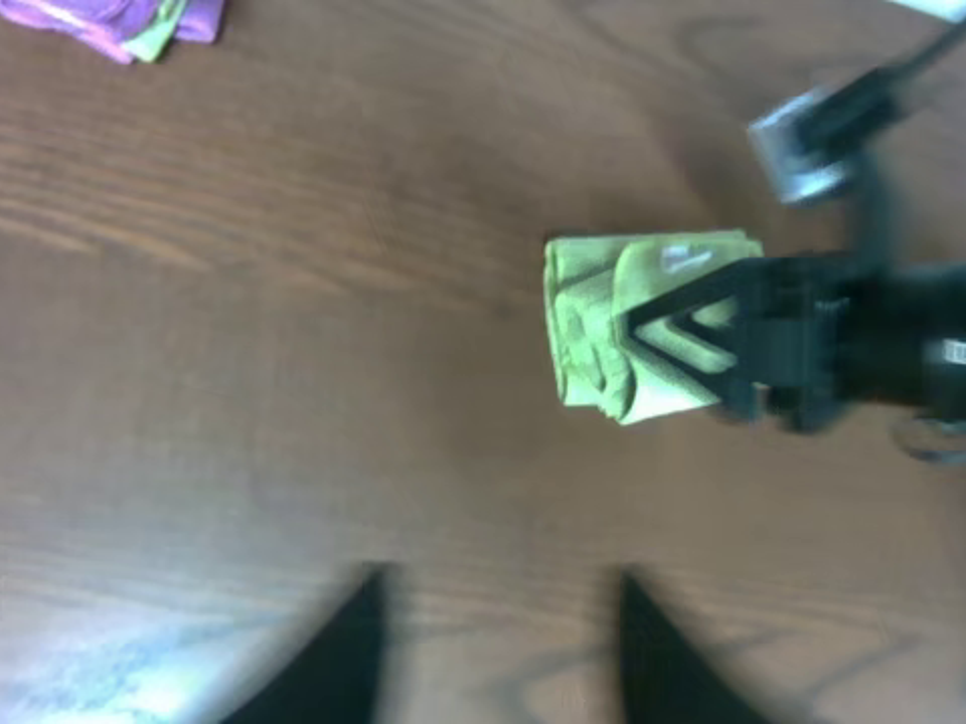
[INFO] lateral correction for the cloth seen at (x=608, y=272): right
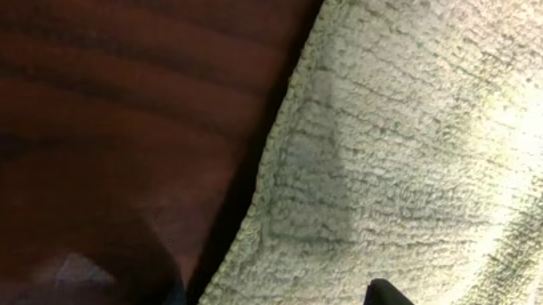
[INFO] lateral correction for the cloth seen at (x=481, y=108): right
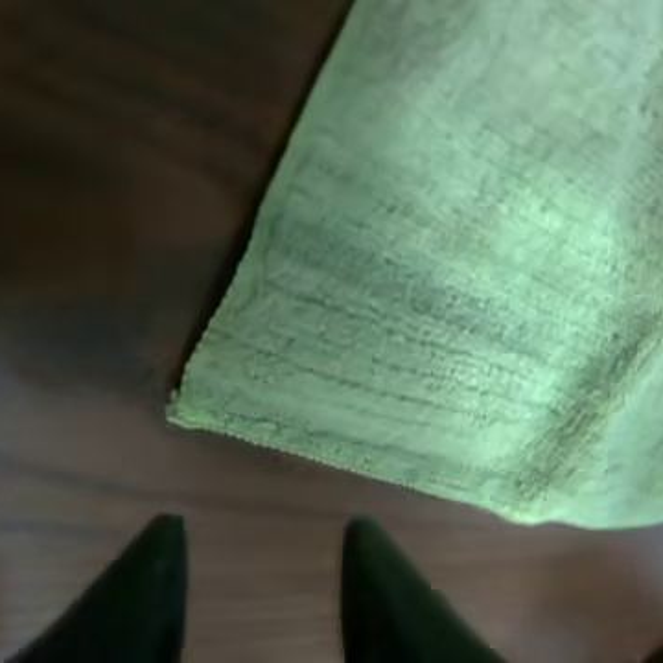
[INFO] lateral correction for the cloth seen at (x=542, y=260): right
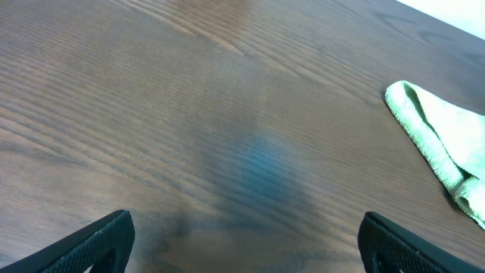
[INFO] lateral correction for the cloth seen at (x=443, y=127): right
